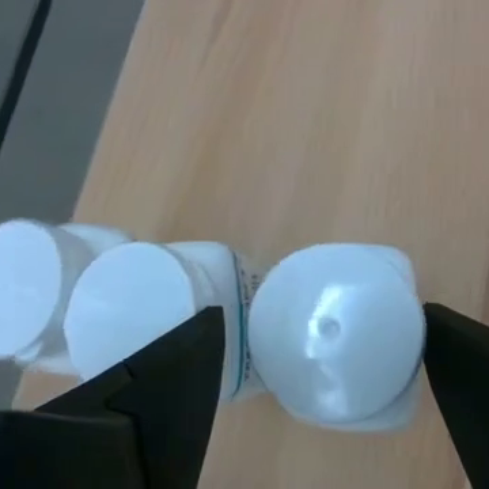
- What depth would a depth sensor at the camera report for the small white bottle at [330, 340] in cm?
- 9.1 centimetres
